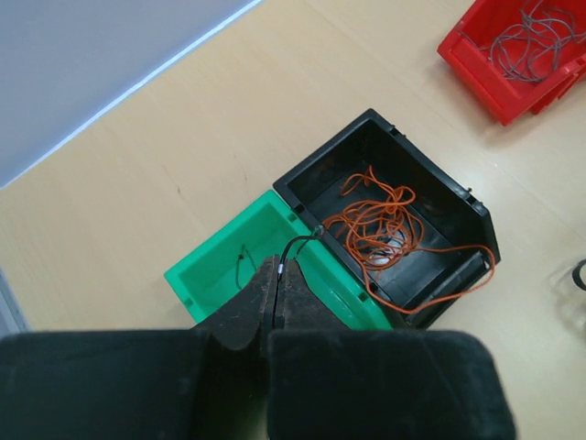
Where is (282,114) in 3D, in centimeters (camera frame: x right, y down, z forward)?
(-1.6, -13.3, 43.0)

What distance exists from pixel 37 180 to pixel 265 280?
45.8 centimetres

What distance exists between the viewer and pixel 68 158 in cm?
44.6

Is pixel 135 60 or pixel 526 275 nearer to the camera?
pixel 526 275

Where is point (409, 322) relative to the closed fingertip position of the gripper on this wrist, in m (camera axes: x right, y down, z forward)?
(0.101, 0.064, 0.147)

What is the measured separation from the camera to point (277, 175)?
40.7cm

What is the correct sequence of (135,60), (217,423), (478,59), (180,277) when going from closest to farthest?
1. (217,423)
2. (180,277)
3. (478,59)
4. (135,60)

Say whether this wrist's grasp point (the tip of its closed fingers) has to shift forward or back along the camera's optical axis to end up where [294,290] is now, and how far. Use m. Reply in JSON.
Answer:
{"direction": "back", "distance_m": 0.045}

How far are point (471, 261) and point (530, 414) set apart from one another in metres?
0.14

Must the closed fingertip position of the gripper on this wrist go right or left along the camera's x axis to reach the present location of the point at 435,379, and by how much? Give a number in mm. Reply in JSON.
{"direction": "right", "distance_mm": 18}

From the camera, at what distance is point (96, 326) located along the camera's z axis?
37.8cm

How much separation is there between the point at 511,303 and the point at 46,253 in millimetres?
502

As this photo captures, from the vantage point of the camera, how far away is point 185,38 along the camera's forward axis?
465 millimetres

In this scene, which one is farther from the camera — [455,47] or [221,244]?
[455,47]

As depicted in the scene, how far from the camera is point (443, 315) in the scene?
0.34 m

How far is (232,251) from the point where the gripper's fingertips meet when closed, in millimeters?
200

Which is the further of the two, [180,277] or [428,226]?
[428,226]

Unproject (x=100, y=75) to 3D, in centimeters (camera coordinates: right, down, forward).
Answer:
(-23.5, -18.0, 42.6)

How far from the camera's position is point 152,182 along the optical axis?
1.385 ft

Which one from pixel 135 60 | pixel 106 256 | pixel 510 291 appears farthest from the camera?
pixel 135 60

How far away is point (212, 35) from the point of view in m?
0.48

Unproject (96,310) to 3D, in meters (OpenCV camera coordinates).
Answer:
(-0.215, 0.092, 0.384)

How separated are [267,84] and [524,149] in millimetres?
303

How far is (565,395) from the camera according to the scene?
0.31m

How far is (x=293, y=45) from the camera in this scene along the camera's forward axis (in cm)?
45.9

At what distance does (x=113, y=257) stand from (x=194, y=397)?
413 mm

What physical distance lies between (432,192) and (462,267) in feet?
0.23
